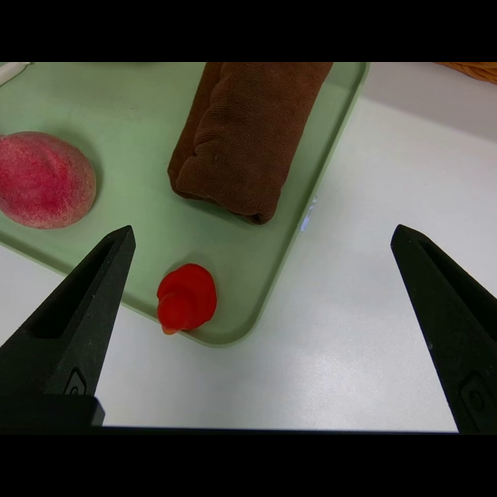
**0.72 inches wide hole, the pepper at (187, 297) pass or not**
no

